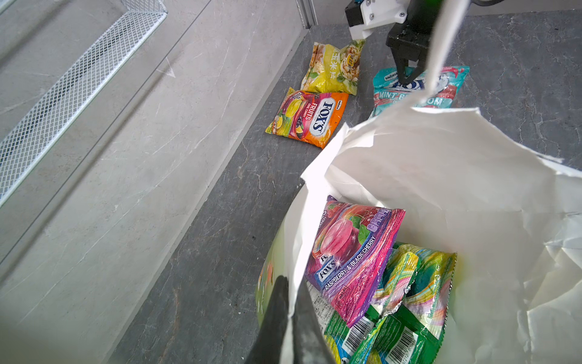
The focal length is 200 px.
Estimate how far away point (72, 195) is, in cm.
33.0
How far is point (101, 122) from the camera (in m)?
0.336
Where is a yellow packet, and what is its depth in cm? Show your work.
Pixel: (333, 69)
Edges: (310, 62), (359, 69)
Apparent size = √((359 - 310)² + (69 - 62)²) = 49 px
Real size ≈ 11.8 cm
Depth = focal length · real size / apparent size = 200 · 11.8 / 49 = 48.2 cm
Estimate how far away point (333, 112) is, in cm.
44.6
